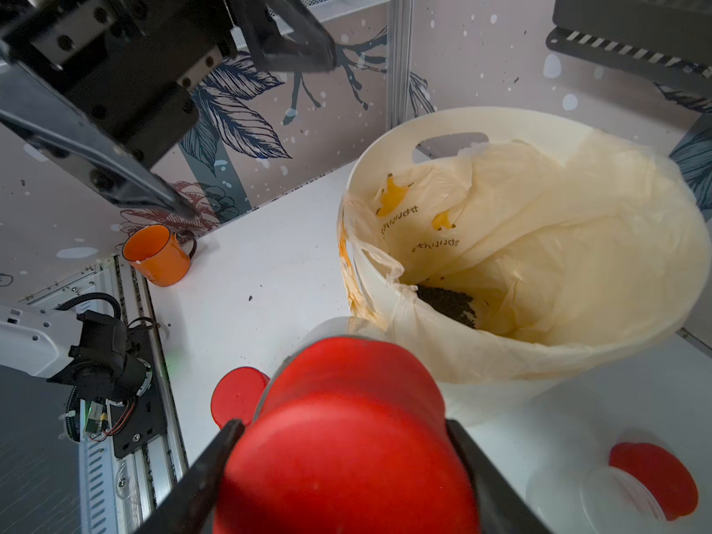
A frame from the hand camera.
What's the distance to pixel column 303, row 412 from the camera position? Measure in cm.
7
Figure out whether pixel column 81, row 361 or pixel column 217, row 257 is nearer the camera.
pixel column 81, row 361
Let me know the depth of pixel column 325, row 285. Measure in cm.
57
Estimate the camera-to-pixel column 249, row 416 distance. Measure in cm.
32
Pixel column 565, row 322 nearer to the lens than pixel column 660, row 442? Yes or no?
Yes.
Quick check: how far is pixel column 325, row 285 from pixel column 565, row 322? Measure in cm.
37
